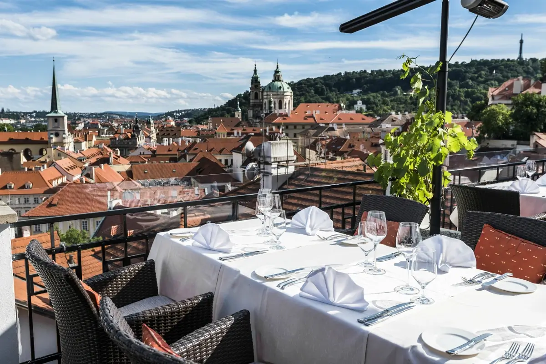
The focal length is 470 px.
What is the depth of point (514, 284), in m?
1.638
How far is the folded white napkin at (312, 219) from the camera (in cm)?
260.7
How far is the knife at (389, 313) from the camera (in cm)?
142.5
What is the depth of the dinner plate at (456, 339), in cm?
123.3
